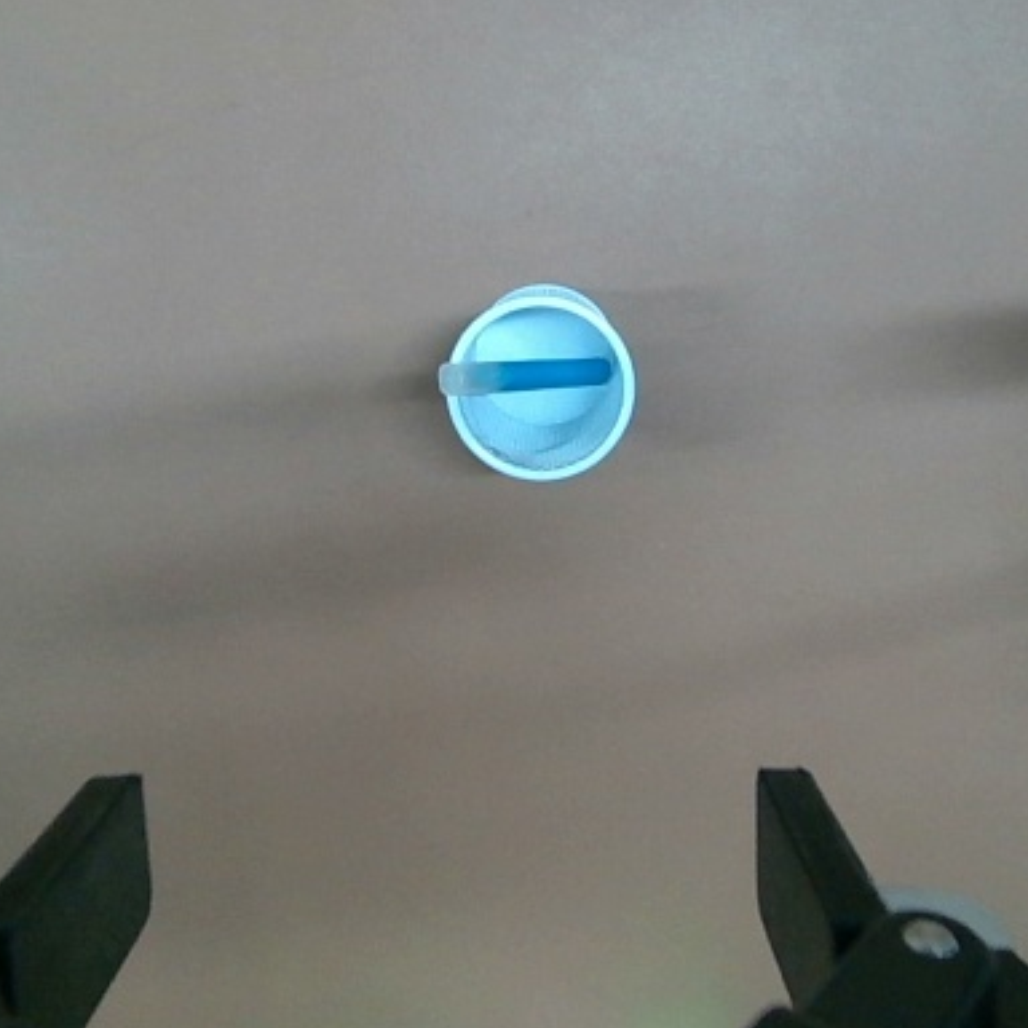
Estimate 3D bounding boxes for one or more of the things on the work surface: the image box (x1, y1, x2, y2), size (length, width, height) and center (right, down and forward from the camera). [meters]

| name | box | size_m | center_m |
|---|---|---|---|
| light blue cup | [447, 284, 637, 482] | [0.090, 0.086, 0.095] | [0.013, -0.071, 0.539] |

